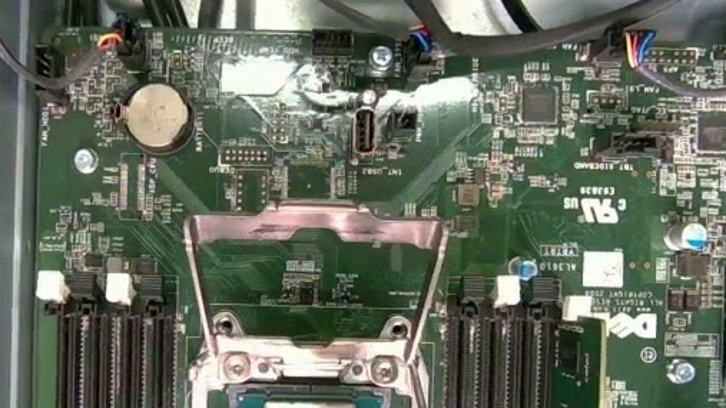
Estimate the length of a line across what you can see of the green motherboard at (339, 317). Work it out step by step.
Physical size ≈ 22.3 cm
Edge pixels: (37, 317), (725, 317)
Size in the image = 725 - 37 = 688 px
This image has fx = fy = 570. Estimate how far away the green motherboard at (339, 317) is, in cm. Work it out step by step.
Depth = focal length * physical size / size in the image = 570 * 22.3 / 688 = 18.5 cm
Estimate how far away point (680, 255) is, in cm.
18.1
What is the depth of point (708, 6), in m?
0.196
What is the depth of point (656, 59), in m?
0.183
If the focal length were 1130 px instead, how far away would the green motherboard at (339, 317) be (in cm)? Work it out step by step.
Depth = focal length * physical size / size in the image = 1130 * 22.3 / 688 = 36.6 cm
